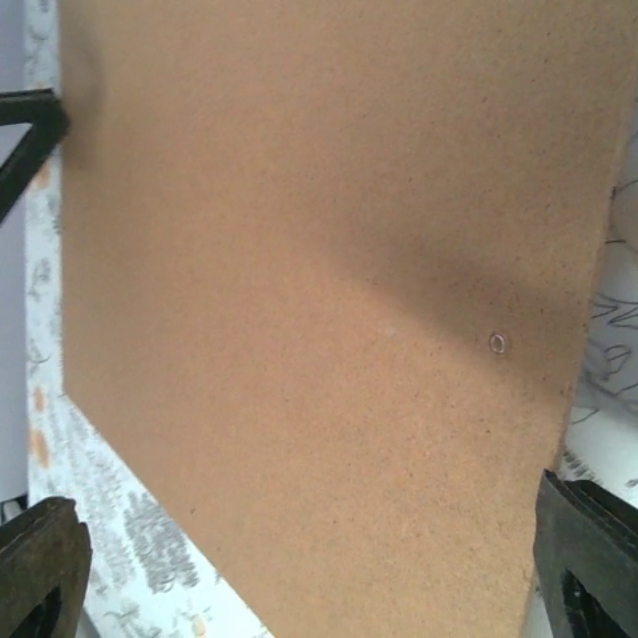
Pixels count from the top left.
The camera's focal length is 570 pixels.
vertical end effector jog to the brown backing at x=339, y=158 in wrist frame (centimetres; use signs: + is down): -4.5
L/R offset from the fingertips to the brown backing at x=339, y=158 (centimetres; use signs: + is left): -0.8
the brown backing at x=339, y=158 forward separation from the jaw tips along the gripper's axis (centimetres): 9.4
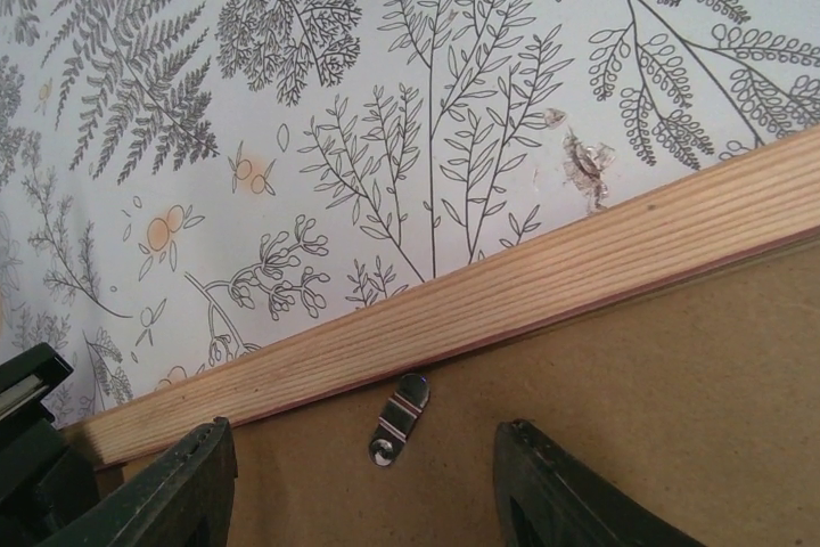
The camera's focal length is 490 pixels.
L/R offset from the fingertips to the small metal clip at x=403, y=409 (centimetres; use signs: + is left): -1.0
the small metal clip at x=403, y=409 forward separation from the jaw tips along the gripper's axis (centimetres): 2.1
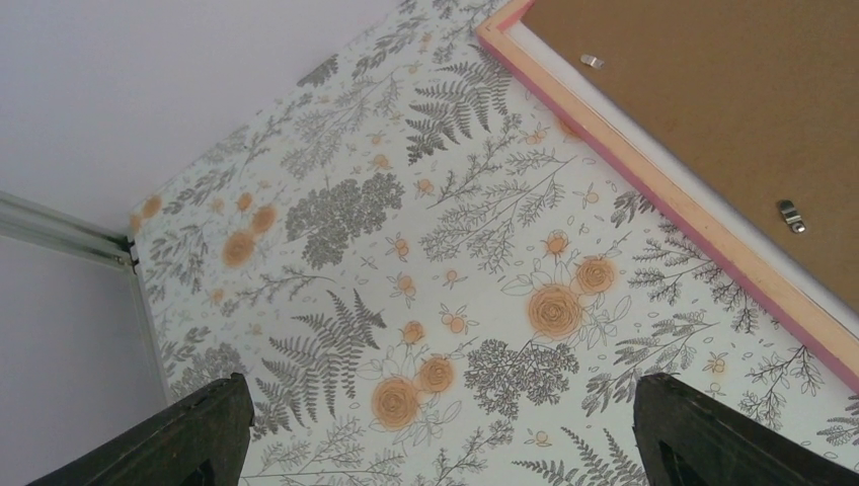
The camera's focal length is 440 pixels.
L/R offset from the fingertips to the small metal clip at x=791, y=217 (centimetres; use signs: + is left): -24.4
the small white clip at x=589, y=60 forward separation from the jaw tips along the gripper's axis (centimetres): 35.2
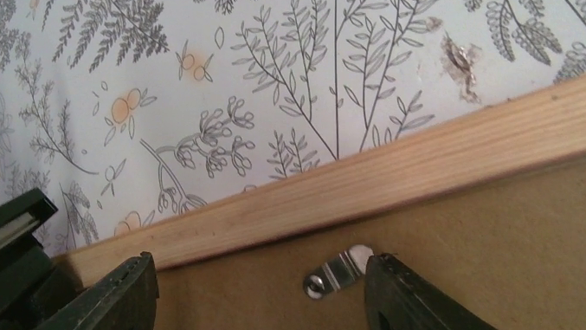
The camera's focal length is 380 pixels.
L/R offset from the fingertips to the small metal clip at x=334, y=276 (centimetres; count left as positive): -2.1
the small metal clip at x=334, y=276 forward separation from the jaw tips along the gripper's axis (centimetres): 0.9
